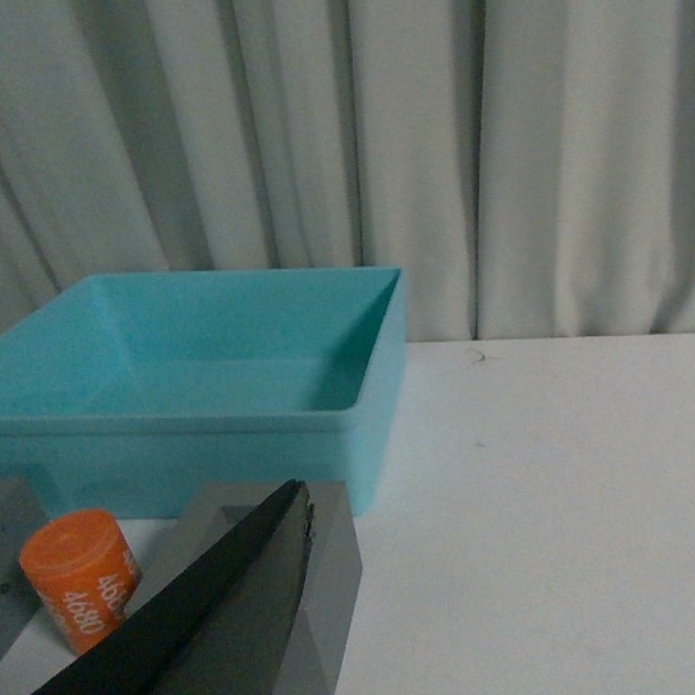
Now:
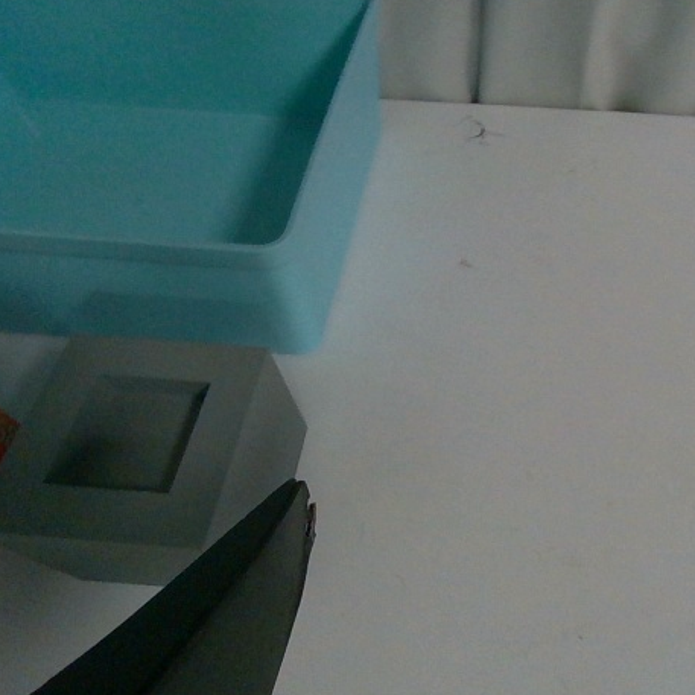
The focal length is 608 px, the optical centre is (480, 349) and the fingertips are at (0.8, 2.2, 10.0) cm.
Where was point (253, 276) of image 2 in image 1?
[328, 438]
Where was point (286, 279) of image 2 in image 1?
[353, 442]
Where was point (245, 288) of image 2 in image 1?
[321, 449]
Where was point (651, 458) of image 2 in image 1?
[648, 568]
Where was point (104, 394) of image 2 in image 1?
[222, 524]
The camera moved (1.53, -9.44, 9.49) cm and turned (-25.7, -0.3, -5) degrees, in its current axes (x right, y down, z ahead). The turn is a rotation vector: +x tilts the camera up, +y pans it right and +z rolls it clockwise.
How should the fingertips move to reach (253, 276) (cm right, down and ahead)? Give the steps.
Same point in image 1: (328, 438)
Lens distortion: small
Without the rotation = (328, 438) rotated by (25.7, 0.3, 5) degrees = (330, 145)
Disparity in y = 145 − 276 = -131 px
Pixels from centre = 145 − 349 = -204 px
Depth = (focal length × move down − pixels from centre × move ahead) / disparity = (608 × (-9.44) − (-204) × 9.49) / (-131) = (-5739.52 − (-1935.96)) / (-131) = -3803.56 / (-131) = 29.0 cm
Right of the camera = (x − centre x) × depth / focal length = (253 − 480) × 29.0 / 608 = -10.8 cm
Down from the camera = (y − centre y) × depth / focal length = (276 − 349) × 29.0 / 608 = -3.5 cm
Offset = (right, down, depth) − fingertips = (-10.8, -3.5, 29.0) − (0.8, 2.2, 10.0) = (-11.6, -5.7, 19.0) cm
Would the fingertips close on that exact spot? no
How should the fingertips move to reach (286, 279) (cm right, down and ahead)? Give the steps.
Same point in image 1: (353, 442)
Lens distortion: small
Without the rotation = (353, 442) rotated by (25.7, 0.3, 5) degrees = (356, 151)
Disparity in y = 151 − 279 = -128 px
Pixels from centre = 151 − 349 = -198 px
Depth = (focal length × move down − pixels from centre × move ahead) / disparity = (608 × (-9.44) − (-198) × 9.49) / (-128) = (-5739.52 − (-1879.02)) / (-128) = -3860.5 / (-128) = 30.2 cm
Right of the camera = (x − centre x) × depth / focal length = (286 − 480) × 30.2 / 608 = -9.6 cm
Down from the camera = (y − centre y) × depth / focal length = (279 − 349) × 30.2 / 608 = -3.5 cm
Offset = (right, down, depth) − fingertips = (-9.6, -3.5, 30.2) − (0.8, 2.2, 10.0) = (-10.4, -5.7, 20.2) cm
Would the fingertips close on that exact spot? no
